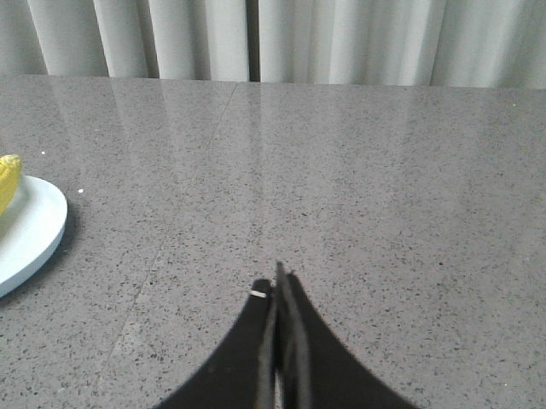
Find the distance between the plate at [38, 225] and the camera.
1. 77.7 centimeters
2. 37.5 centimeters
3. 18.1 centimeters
2
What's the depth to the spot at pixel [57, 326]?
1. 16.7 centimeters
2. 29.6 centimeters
2
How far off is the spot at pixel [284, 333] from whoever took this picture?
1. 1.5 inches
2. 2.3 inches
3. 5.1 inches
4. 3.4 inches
4
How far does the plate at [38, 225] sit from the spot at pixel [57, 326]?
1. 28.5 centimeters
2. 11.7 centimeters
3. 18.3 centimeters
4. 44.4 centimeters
2
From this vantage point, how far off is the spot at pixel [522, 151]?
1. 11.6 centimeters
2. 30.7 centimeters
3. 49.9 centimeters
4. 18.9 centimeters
3
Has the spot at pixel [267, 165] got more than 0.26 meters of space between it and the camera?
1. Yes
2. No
1
